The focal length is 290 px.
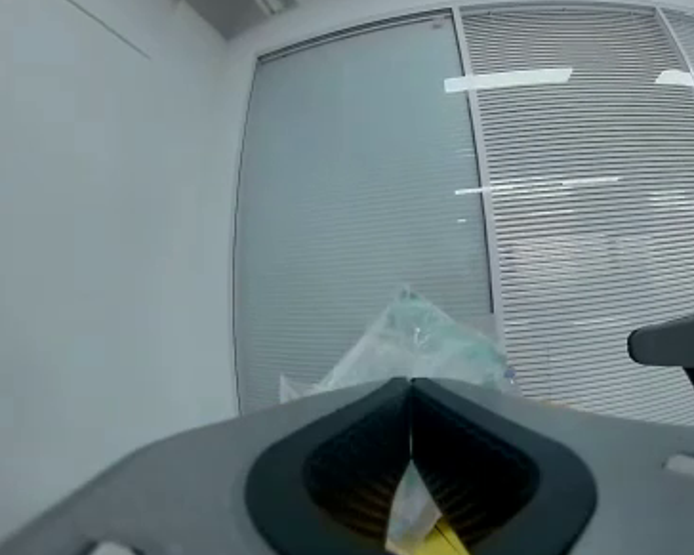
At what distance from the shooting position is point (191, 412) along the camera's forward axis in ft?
3.968

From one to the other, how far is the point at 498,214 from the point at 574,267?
13.33 inches

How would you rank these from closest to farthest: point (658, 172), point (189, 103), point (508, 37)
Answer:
point (658, 172)
point (508, 37)
point (189, 103)

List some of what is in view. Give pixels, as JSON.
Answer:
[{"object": "pack", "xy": [414, 334]}]

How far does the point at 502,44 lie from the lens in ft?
2.943

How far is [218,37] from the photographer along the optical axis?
4.609 ft

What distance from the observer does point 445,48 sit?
3.273 feet

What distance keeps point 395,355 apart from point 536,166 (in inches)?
42.78

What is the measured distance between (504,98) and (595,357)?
106.8cm

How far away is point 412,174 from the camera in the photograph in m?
1.029

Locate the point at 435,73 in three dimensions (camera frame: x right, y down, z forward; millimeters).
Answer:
(351, -881, 1009)

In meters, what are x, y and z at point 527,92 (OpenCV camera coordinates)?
(0.704, -0.747, 0.861)

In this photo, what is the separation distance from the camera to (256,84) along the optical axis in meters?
1.369

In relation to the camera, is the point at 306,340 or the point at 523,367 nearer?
the point at 523,367

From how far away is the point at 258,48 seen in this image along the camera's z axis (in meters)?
1.382

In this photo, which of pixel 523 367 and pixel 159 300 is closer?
pixel 523 367

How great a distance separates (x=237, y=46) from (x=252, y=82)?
40.6 cm

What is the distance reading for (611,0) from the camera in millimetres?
630
